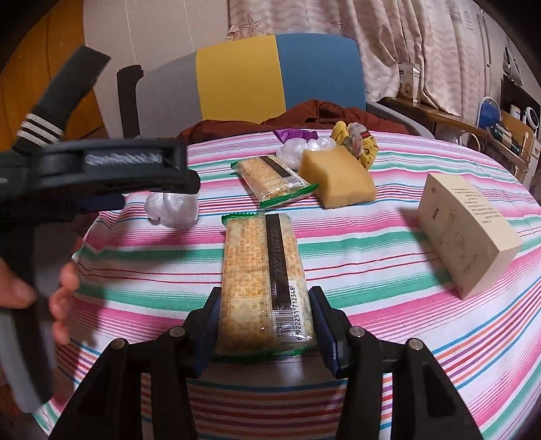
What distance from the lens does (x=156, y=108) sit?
30.79 inches

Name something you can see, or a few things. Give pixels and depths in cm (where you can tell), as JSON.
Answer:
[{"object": "purple wrapper", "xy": [294, 135]}, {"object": "yellow sponge", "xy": [338, 177], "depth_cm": 17.6}, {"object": "beige box", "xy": [466, 233]}, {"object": "cracker packet", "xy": [262, 278], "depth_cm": 11.4}]

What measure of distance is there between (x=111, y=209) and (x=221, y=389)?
0.20m

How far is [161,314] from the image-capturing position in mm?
121

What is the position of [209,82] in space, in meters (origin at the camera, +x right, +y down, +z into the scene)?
(-0.248, -0.683, 0.712)

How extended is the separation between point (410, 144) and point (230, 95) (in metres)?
0.76

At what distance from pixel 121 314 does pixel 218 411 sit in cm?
10.0

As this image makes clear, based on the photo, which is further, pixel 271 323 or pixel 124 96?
pixel 124 96

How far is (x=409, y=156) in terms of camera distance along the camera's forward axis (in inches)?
10.25

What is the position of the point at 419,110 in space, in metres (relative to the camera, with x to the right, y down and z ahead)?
(0.646, -0.526, 0.568)

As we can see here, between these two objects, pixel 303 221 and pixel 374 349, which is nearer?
pixel 374 349

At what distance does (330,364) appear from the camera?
6.7cm

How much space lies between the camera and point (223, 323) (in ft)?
0.31

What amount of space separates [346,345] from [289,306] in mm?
39

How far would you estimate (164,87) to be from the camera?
2.391 feet

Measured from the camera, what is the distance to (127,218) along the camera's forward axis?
0.693 feet

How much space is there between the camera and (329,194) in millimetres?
177

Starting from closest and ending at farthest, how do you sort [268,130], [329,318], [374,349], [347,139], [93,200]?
[374,349] → [329,318] → [93,200] → [347,139] → [268,130]
